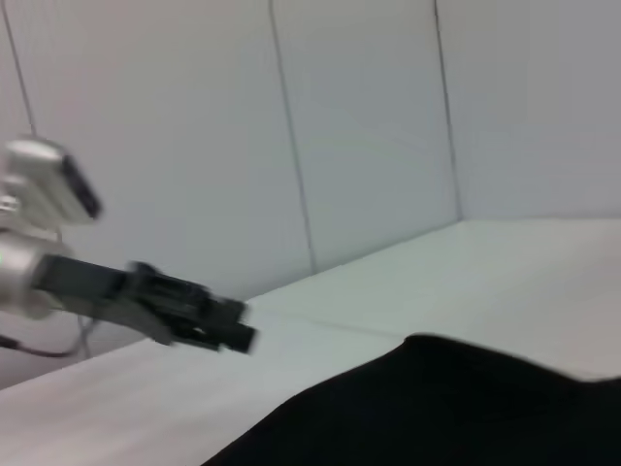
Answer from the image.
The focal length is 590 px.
which one is more distant the surface at (149, 426) or the surface at (21, 327) -> surface at (21, 327)
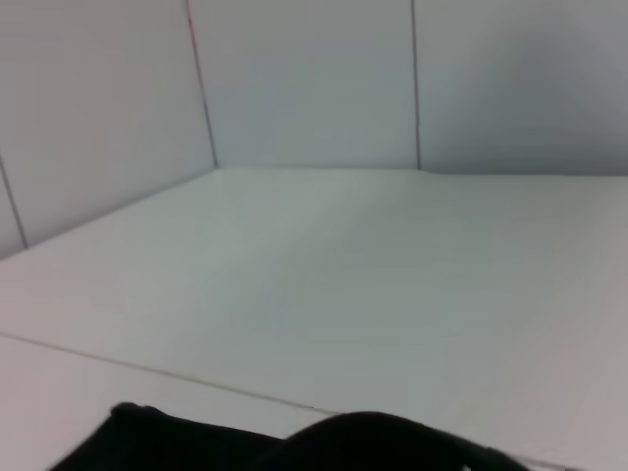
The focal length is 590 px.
which one is more distant the surface at (80, 171) or the surface at (546, 373) -> surface at (80, 171)
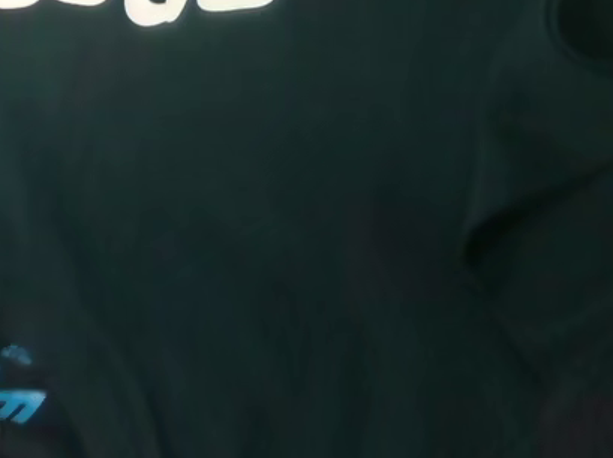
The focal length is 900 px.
which one is more distant the surface at (116, 126) or the surface at (382, 349) -> surface at (116, 126)
